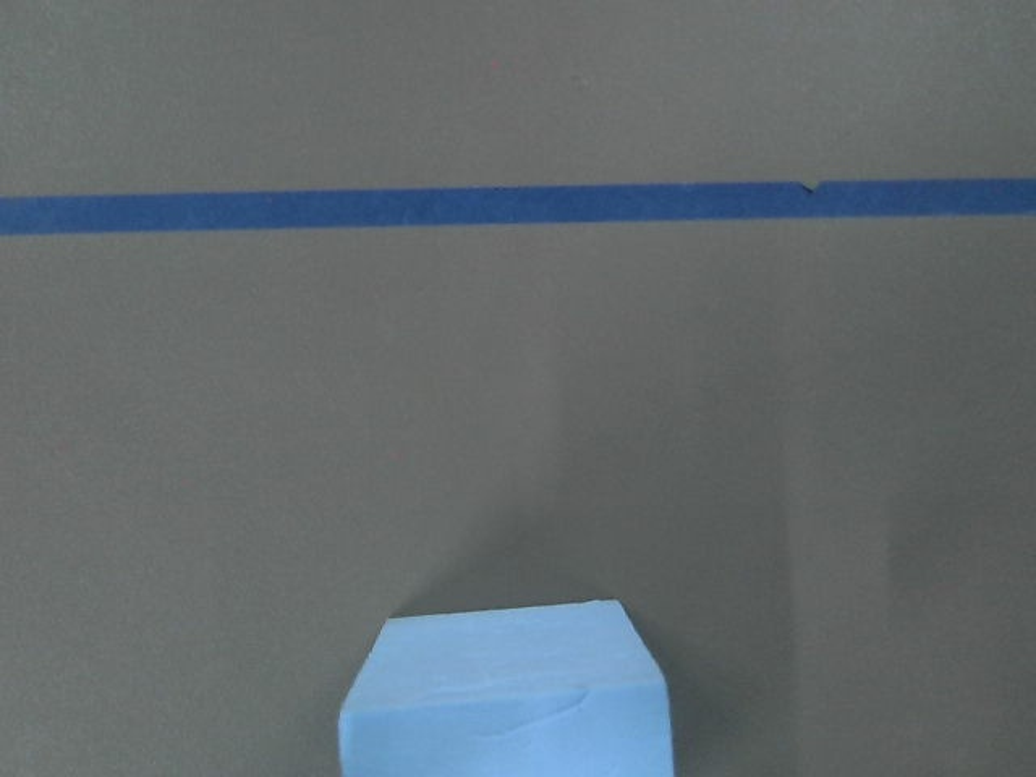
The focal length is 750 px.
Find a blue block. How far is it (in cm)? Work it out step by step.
Pixel: (530, 692)
Edges: (352, 688), (666, 688)
Span in pixels = 666 - 352 = 314 px
True span ≈ 6.3 cm
Depth = focal length · true span / span in pixels = 750 · 6.3 / 314 = 15.0 cm
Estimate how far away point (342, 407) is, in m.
0.199
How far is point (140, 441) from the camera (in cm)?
19.8
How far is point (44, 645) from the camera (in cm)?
19.7
